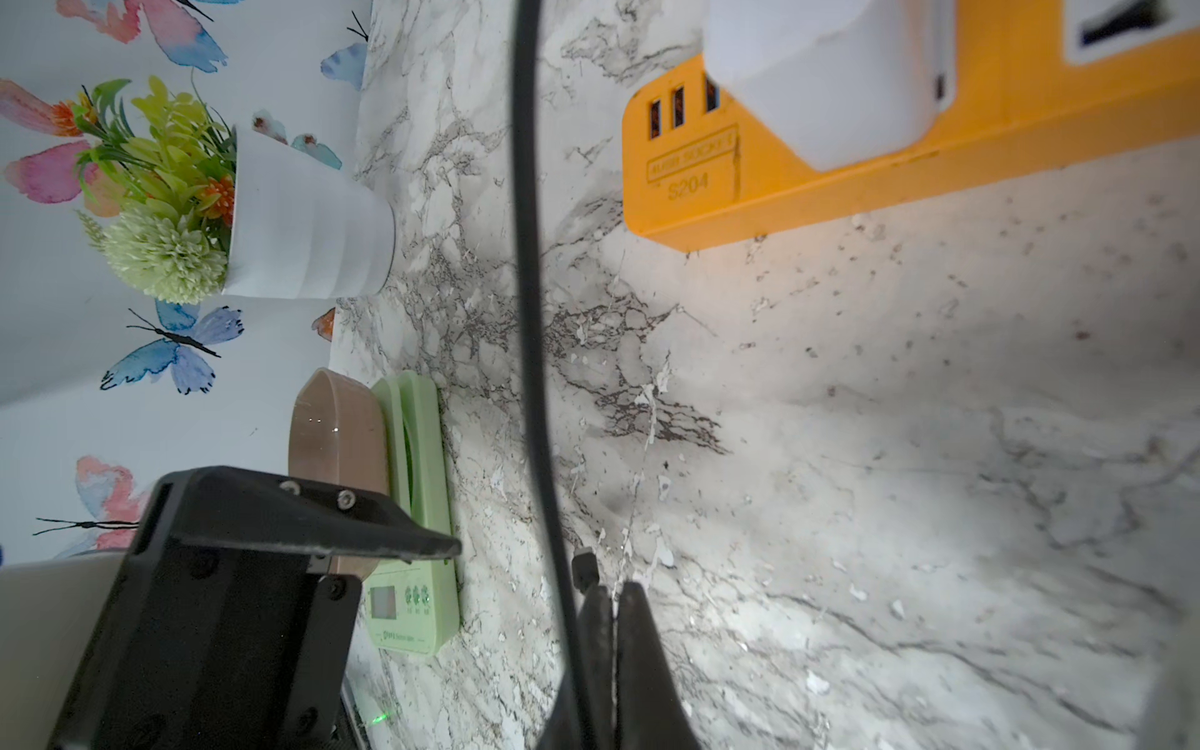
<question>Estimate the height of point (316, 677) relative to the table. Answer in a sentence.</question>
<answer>Point (316, 677) is 10.7 cm above the table.</answer>
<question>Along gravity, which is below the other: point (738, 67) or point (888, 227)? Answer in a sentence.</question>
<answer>Of point (738, 67) and point (888, 227), point (888, 227) is lower.</answer>
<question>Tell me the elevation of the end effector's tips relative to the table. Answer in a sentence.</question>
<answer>The tool tip's height over the table is 7.4 cm.</answer>
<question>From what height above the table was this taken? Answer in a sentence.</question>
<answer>The lens's height over the table is 14.5 cm.</answer>
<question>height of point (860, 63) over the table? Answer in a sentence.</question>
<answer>Measured up from the table, point (860, 63) is at 6.4 cm.</answer>
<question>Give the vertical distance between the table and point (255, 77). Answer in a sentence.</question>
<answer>Relative to the table, the height of point (255, 77) is 9.0 cm.</answer>
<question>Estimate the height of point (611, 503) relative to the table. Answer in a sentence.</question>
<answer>Point (611, 503) is 0.0 cm above the table.</answer>
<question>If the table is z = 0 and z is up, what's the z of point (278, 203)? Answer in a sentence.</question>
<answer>Point (278, 203) is 9.1 cm above the table.</answer>
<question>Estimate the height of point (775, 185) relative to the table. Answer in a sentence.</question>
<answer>Measured up from the table, point (775, 185) is at 3.0 cm.</answer>
